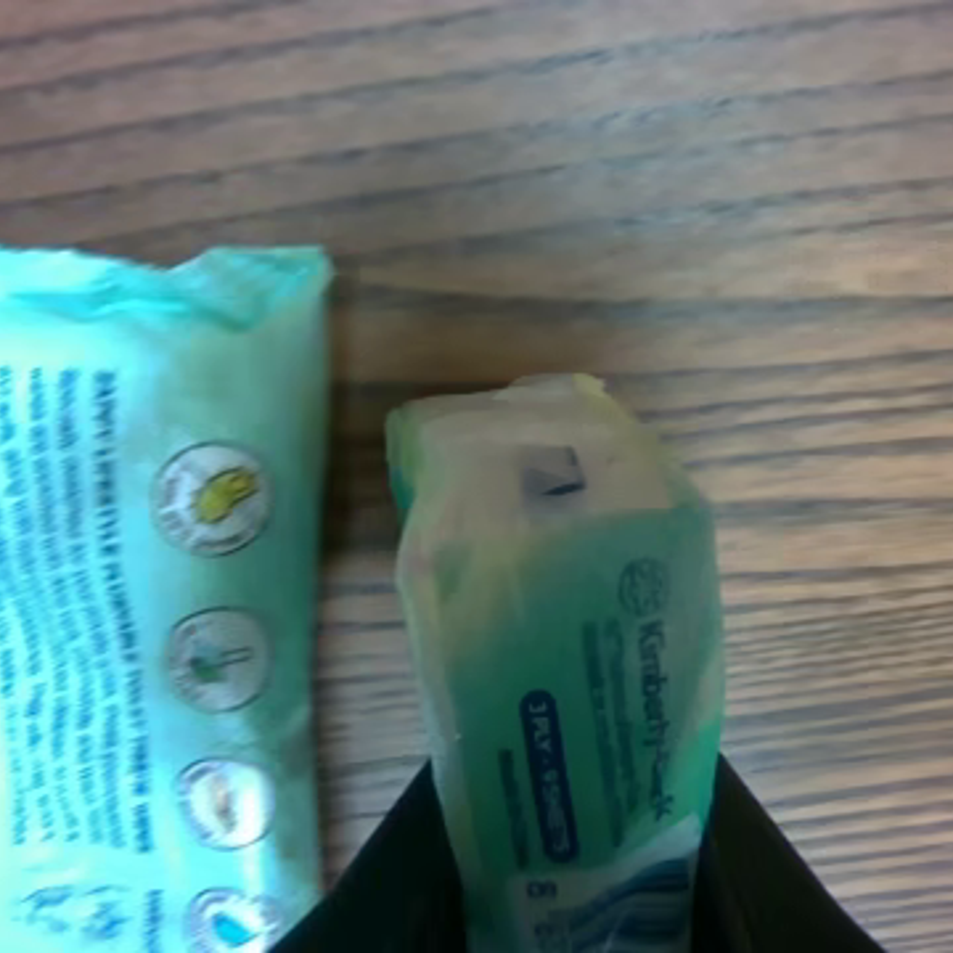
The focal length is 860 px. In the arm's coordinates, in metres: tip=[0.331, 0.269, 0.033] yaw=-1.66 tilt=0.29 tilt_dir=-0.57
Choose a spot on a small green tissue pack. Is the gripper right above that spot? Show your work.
Small green tissue pack: at (562, 636)
Spot straight below the gripper: (604, 788)
Error right in the picture ≈ -0.006 m
Error up in the picture ≈ 0.026 m
Picture right, in the arm's axes = (cos(yaw), sin(yaw)) = (cos(-1.66), sin(-1.66)) = (-0.089, -0.996)
Picture up, in the arm's axes = (-sin(yaw), cos(yaw)) = (0.996, -0.089)
Move = error right × picture right + error up × picture up = -0.006 × (-0.089, -0.996) + 0.026 × (0.996, -0.089) = (0.026, 0.004) m
New position = tip + move = (0.331, 0.269) + (0.026, 0.004) = (0.357, 0.273) m
Distance to move = √(0.026² + 0.004²) = 0.026 m
Lined up (within 0.02 m)? 0.026 ≥ 0.02, so no
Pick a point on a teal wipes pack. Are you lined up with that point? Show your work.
Teal wipes pack: at (33, 583)
Spot straight below the gripper: (604, 788)
Error right in the picture ≈ -0.063 m
Error up in the picture ≈ 0.022 m
Picture right, in the arm's axes = (cos(yaw), sin(yaw)) = (cos(-1.66), sin(-1.66)) = (-0.089, -0.996)
Picture up, in the arm's axes = (-sin(yaw), cos(yaw)) = (0.996, -0.089)
Move = error right × picture right + error up × picture up = -0.063 × (-0.089, -0.996) + 0.022 × (0.996, -0.089) = (0.028, 0.061) m
New position = tip + move = (0.331, 0.269) + (0.028, 0.061) = (0.359, 0.330) m
Distance to move = √(0.028² + 0.061²) = 0.067 m
Lined up (within 0.02 m)? 0.067 ≥ 0.02, so no
